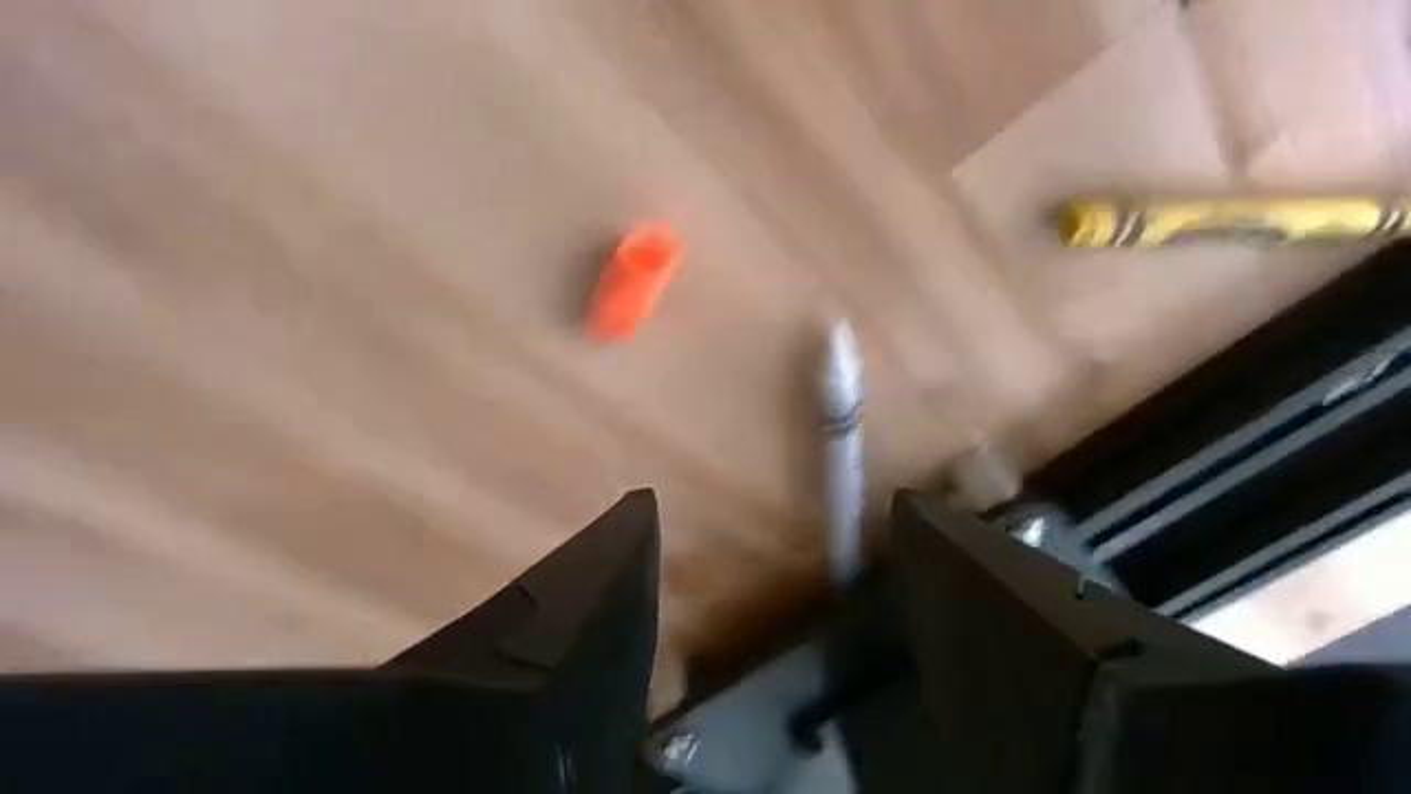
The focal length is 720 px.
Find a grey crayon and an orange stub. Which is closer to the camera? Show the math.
Grey crayon: pixel (838, 444), depth ≈ 16.8 cm
Orange stub: pixel (633, 281), depth ≈ 13.4 cm
Compare the depths: 13.4 < 16.8
Closer: orange stub
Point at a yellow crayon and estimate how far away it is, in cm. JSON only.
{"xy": [1229, 219], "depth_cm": 14.7}
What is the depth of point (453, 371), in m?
0.144
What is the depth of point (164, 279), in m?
0.124
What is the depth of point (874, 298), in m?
0.150
